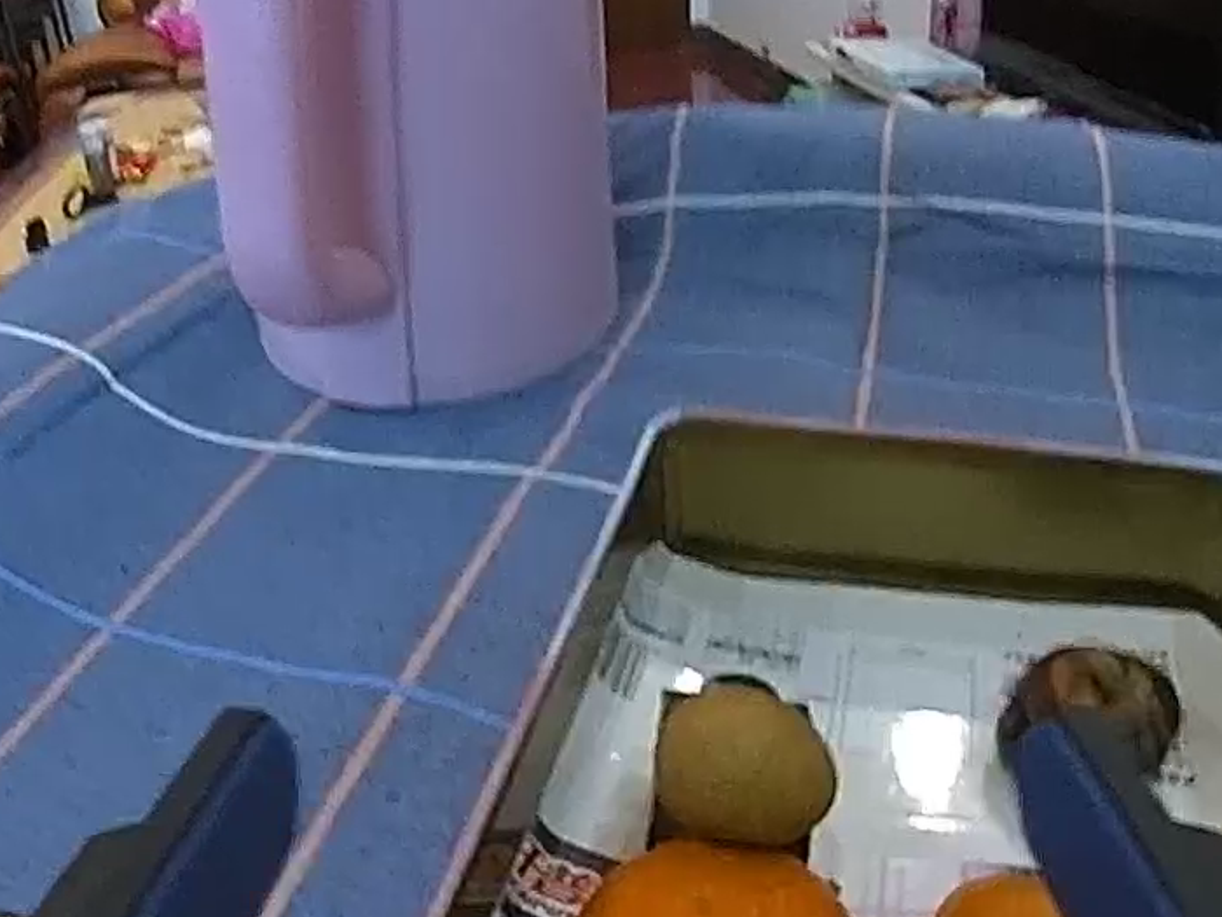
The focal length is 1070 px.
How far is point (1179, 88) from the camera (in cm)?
152.2
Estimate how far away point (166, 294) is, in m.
0.375
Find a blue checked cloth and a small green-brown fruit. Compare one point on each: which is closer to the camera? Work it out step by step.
Blue checked cloth: at (1034, 292), depth ≈ 38.2 cm
Small green-brown fruit: at (741, 767), depth ≈ 16.0 cm
Comparison: 16.0 < 38.2
Closer to the camera: small green-brown fruit
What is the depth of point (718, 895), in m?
0.151
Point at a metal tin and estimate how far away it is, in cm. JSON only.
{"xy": [964, 467], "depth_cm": 24.3}
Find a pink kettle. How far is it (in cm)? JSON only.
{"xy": [414, 65], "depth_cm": 29.4}
